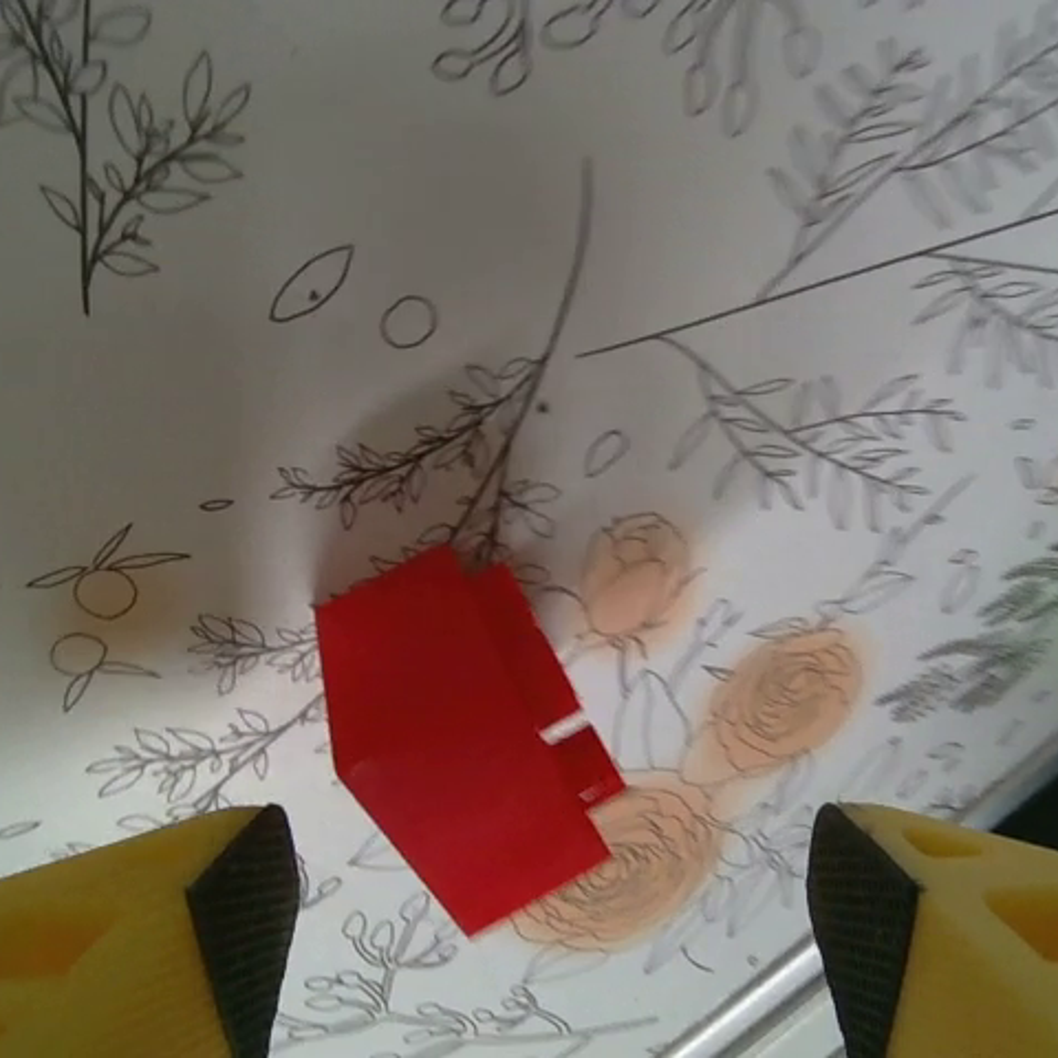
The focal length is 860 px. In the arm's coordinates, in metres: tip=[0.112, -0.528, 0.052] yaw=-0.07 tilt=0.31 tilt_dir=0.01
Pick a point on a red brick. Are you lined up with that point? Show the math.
Red brick: pixel (461, 750)
Going straight down, the gripper lands at: (552, 838)
Offset right in the image ≈ -0.009 m
Offset up in the image ≈ 0.014 m
Image right, in the arm's axes = (cos(yaw), sin(yaw)) = (cos(-0.07), sin(-0.07)) = (0.998, -0.070)
Image up, in the arm's axes = (-sin(yaw), cos(yaw)) = (0.070, 0.998)
Move = offset right × image right + offset up × image up = -0.009 × (0.998, -0.070) + 0.014 × (0.070, 0.998) = (-0.008, 0.015) m
Goal = tip + move = (0.112, -0.528) + (-0.008, 0.015) = (0.104, -0.513) m
Length of the move = √((-0.008)² + 0.015²) = 0.017 m
Lined up (within 0.02 m)? 0.017 < 0.02, so yes
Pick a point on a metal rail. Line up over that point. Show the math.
Metal rail: pixel (752, 1021)
Going straight down, the gripper lands at: (552, 838)
Offset right in the image ≈ 0.055 m
Offset up in the image ≈ -0.099 m
Image right, in the arm's axes = (cos(yaw), sin(yaw)) = (cos(-0.07), sin(-0.07)) = (0.998, -0.070)
Image up, in the arm's axes = (-sin(yaw), cos(yaw)) = (0.070, 0.998)
Move = offset right × image right + offset up × image up = 0.055 × (0.998, -0.070) + (-0.099) × (0.070, 0.998) = (0.048, -0.103) m
Goal = tip + move = (0.112, -0.528) + (0.048, -0.103) = (0.160, -0.631) m
Length of the move = √(0.048² + (-0.103)²) = 0.114 m
Lined up to begin with (within 0.02 m)? 0.114 ≥ 0.02, so no
